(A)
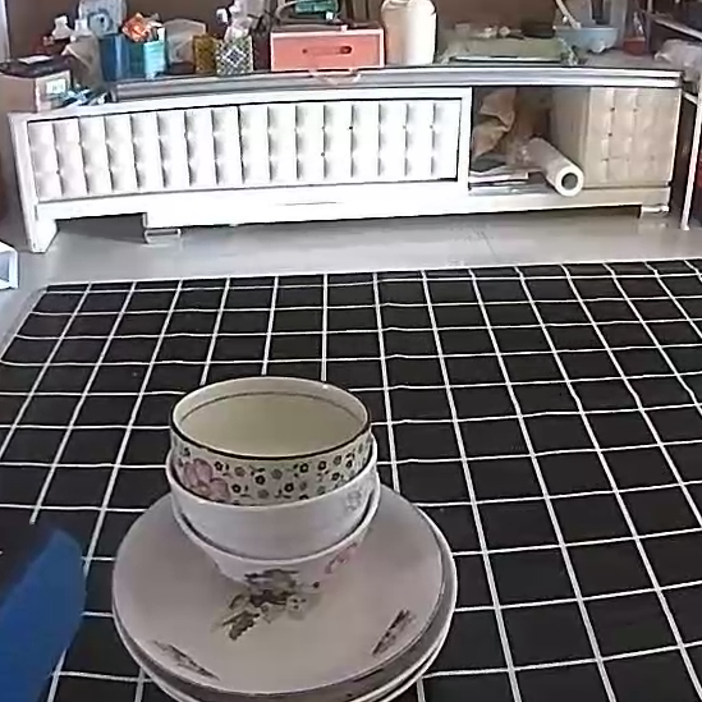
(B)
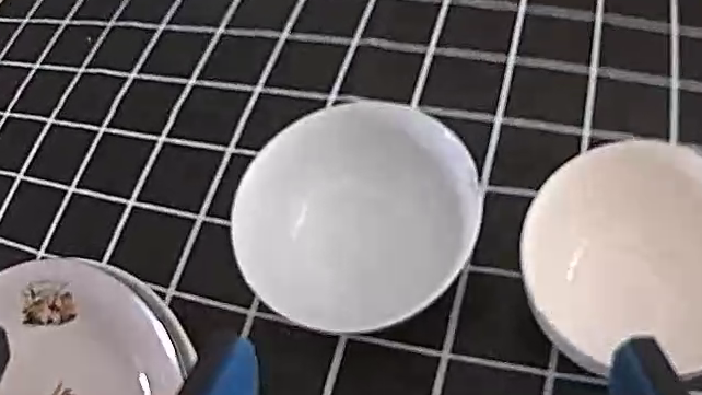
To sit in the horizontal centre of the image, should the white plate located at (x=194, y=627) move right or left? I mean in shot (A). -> right
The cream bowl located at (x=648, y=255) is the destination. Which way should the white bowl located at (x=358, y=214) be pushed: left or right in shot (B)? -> right
